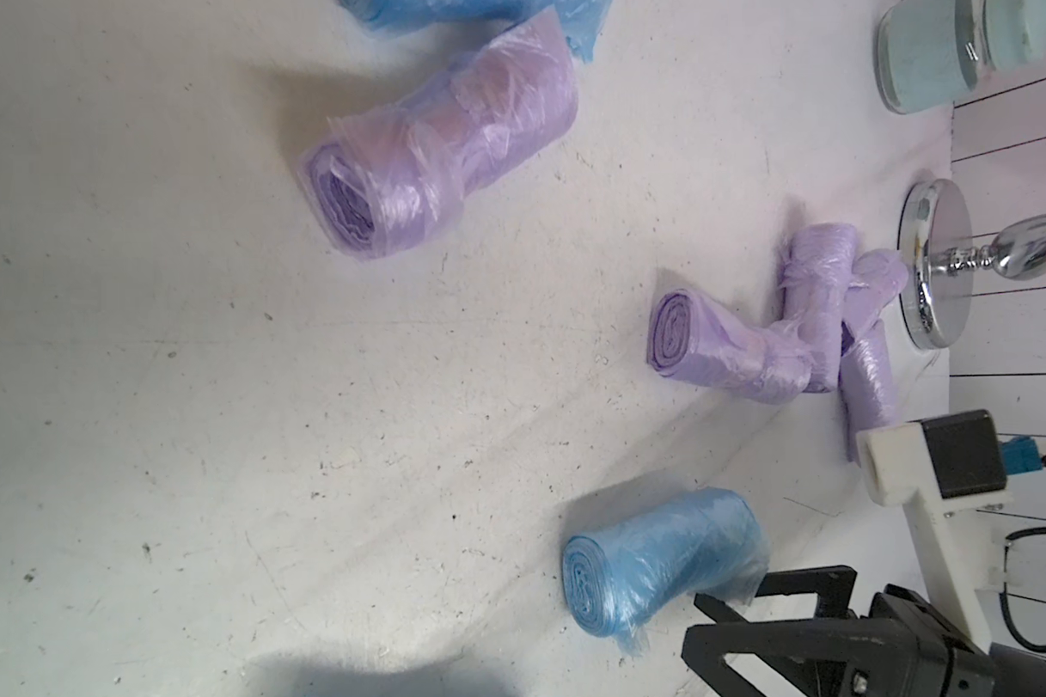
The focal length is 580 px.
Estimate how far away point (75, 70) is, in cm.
14.5
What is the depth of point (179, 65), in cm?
15.9
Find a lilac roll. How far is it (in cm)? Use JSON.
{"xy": [399, 164], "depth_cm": 16.4}
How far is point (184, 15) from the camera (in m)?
0.159
